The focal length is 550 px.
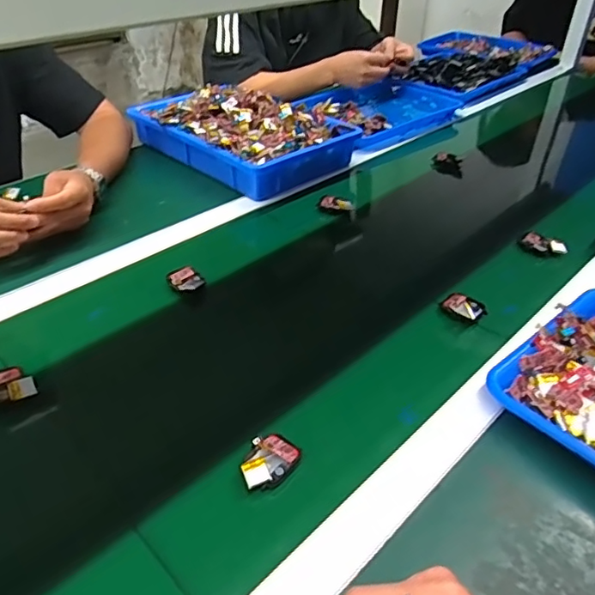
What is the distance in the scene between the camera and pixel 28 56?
0.878 meters

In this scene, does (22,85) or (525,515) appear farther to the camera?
(22,85)

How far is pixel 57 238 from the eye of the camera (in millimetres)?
726

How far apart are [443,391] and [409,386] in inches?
1.33

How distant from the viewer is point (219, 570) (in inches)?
15.81

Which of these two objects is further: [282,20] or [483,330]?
[282,20]

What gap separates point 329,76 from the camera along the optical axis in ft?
3.742

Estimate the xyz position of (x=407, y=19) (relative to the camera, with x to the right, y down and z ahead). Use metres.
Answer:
(0.485, -1.228, 2.411)

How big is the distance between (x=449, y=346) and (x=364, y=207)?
2302 mm

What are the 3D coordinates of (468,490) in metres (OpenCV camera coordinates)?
(0.135, 0.153, 0.451)

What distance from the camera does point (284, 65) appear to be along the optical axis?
1.309 metres

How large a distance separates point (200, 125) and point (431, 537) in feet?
2.322

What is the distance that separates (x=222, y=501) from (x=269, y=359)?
90.3 centimetres

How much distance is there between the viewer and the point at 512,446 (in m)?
0.488

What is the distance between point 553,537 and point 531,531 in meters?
0.015

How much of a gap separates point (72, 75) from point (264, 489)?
795 mm

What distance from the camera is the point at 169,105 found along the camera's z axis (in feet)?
3.176

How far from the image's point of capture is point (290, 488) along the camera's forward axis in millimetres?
457

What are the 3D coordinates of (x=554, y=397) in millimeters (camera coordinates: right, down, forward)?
(225, 87, 499)

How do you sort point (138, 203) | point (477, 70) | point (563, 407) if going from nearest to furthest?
point (563, 407) → point (138, 203) → point (477, 70)

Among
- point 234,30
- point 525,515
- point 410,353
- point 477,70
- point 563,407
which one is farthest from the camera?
point 477,70

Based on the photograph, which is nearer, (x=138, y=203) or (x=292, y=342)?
(x=138, y=203)

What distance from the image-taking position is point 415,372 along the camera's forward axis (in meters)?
0.581
